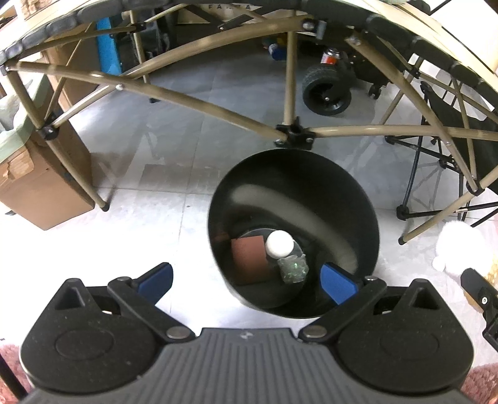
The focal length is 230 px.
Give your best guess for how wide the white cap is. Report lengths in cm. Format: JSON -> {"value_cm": 6.3}
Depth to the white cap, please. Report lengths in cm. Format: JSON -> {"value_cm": 49.6}
